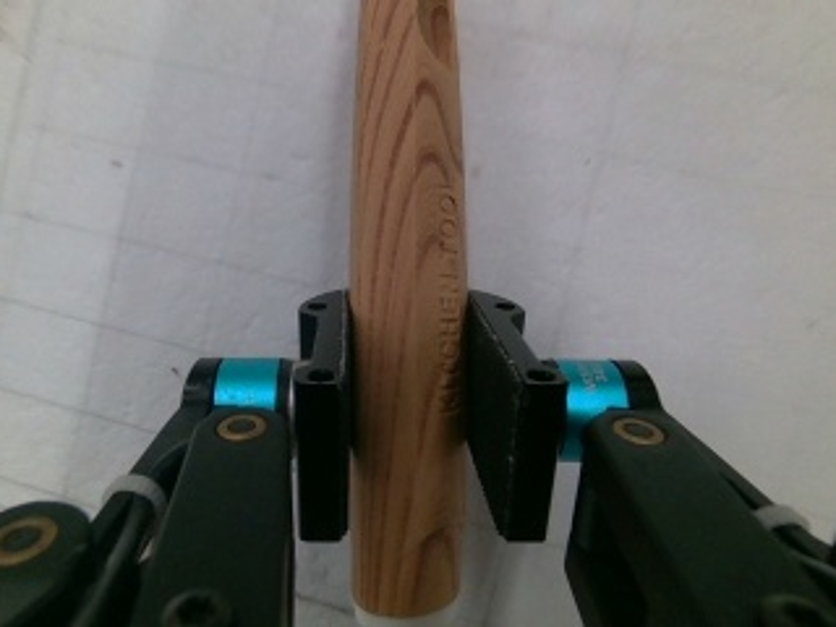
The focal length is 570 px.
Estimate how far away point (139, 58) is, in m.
0.122
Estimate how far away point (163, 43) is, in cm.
12.1
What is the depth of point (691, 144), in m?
0.110
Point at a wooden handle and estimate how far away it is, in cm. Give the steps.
Position in the image: (408, 293)
Edges: (353, 308), (463, 308)
Span in pixels = 463 - 353 = 110 px
True span ~ 1.7 cm
Distance = focal length * true span / span in pixels = 570 * 1.7 / 110 = 8.8 cm
